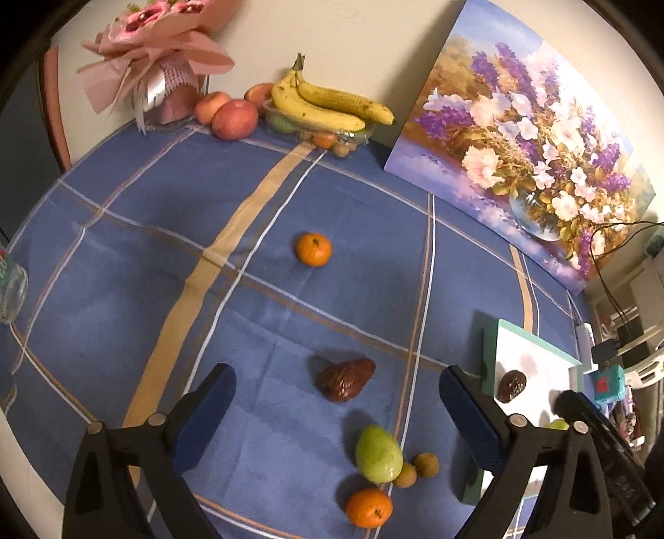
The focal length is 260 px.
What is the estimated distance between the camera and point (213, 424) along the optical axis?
0.078m

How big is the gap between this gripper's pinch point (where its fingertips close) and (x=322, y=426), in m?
0.104

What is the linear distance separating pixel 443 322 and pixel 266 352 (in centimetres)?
20.0

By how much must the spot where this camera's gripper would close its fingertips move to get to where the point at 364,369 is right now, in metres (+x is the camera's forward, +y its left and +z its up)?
(0.081, -0.025, -0.033)

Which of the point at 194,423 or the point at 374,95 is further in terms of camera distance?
the point at 374,95

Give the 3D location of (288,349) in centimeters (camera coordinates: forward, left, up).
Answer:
(21.9, 4.2, -5.2)

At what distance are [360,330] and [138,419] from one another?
22.9 cm

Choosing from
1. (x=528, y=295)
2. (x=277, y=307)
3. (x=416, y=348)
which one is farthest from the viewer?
(x=528, y=295)

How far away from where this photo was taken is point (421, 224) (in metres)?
0.348

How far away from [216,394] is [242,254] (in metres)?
0.188

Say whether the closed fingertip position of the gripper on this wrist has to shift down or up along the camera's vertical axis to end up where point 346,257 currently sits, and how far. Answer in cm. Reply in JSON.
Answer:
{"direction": "up", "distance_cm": 7.3}

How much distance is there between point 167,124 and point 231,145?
0.516ft

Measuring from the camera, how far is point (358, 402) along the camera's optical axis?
0.214 metres

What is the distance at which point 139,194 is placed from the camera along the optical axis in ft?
0.803

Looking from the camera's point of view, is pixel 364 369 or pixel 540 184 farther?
pixel 540 184

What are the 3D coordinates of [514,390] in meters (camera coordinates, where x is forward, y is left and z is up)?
(0.234, -0.216, -0.120)

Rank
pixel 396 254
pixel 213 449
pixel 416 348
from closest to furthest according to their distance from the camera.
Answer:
1. pixel 213 449
2. pixel 416 348
3. pixel 396 254

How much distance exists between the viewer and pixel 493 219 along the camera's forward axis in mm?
400

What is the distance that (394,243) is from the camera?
314mm

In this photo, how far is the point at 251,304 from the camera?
22.8 cm

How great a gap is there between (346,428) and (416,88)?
0.519 metres

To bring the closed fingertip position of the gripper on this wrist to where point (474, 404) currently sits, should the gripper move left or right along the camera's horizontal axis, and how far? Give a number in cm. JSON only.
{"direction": "right", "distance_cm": 5.1}

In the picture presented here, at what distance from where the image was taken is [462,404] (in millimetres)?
84

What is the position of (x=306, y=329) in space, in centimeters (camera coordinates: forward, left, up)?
(23.3, 2.7, -3.6)

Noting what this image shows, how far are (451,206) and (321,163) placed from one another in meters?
0.239

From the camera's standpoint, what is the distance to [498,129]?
28.6cm

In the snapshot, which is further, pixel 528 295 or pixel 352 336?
pixel 528 295
